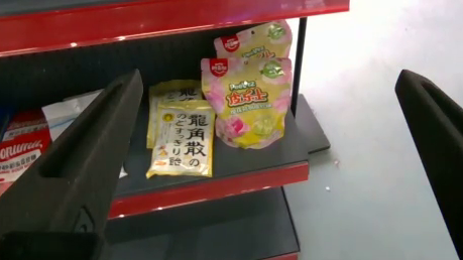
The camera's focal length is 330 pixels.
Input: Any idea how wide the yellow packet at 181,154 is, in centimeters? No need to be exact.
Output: 12 centimeters.
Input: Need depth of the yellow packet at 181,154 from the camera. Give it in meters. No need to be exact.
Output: 0.70 meters.
